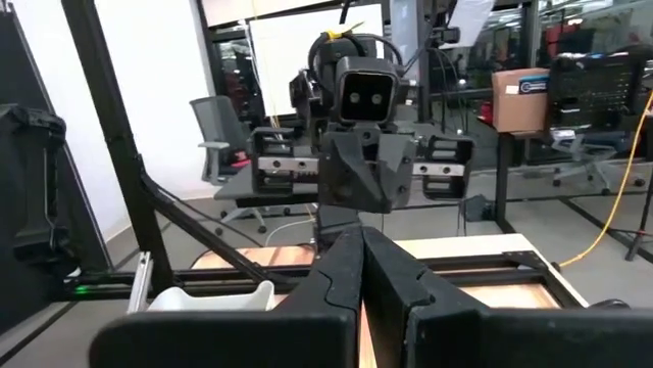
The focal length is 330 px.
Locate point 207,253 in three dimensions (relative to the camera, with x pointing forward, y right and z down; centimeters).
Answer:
(81.9, -31.1, 17.2)

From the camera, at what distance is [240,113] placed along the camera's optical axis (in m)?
3.505

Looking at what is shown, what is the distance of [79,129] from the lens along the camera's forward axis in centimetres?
237.9

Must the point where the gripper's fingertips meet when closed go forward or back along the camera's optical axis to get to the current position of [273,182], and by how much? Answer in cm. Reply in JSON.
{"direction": "forward", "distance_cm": 17.7}

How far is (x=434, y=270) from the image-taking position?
65.0 centimetres

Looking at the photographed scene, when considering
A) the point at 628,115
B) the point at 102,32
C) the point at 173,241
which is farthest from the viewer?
the point at 173,241

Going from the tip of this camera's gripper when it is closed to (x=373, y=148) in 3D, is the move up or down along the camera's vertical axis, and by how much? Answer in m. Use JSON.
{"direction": "up", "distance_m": 0.047}

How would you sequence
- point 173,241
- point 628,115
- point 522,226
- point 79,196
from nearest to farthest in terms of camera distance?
1. point 628,115
2. point 79,196
3. point 522,226
4. point 173,241

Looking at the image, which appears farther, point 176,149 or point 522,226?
point 176,149

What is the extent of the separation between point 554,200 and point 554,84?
135.5cm

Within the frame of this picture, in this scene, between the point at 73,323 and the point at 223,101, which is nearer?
the point at 73,323

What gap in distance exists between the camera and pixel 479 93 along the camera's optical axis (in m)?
3.355

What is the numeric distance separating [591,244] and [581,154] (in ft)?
4.086

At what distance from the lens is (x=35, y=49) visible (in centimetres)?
207.5

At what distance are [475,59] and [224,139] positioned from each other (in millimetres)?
2584

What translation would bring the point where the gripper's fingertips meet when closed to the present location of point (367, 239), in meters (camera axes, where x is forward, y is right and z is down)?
(-0.016, -0.001, -0.003)

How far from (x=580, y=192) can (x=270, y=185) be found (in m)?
3.437

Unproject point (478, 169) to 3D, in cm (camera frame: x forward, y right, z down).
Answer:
(338.2, 149.2, -14.8)

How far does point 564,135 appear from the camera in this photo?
1953 millimetres

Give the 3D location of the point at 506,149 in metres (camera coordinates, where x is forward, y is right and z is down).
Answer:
(2.410, 1.275, -0.248)

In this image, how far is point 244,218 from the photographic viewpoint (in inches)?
121.51

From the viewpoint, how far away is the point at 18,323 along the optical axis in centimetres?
188.3

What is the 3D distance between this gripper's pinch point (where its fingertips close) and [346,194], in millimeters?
137

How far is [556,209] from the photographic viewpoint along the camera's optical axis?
265.7 cm

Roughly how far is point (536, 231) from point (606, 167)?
53.45 inches

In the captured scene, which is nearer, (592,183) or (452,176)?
(452,176)

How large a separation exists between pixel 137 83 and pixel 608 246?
381.5 cm
